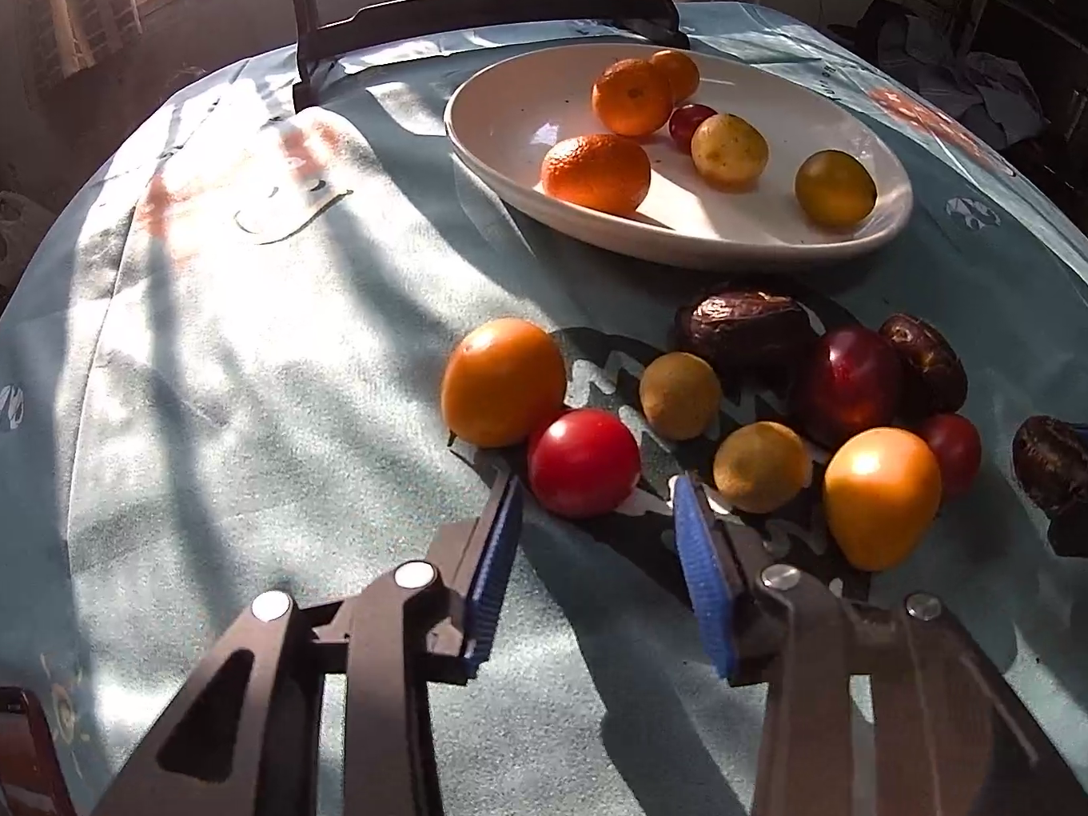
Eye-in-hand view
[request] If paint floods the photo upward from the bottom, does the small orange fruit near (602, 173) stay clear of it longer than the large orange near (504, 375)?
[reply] yes
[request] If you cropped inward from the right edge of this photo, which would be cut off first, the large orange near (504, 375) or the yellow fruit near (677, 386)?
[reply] the yellow fruit
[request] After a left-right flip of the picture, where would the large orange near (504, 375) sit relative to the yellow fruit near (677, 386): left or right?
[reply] right
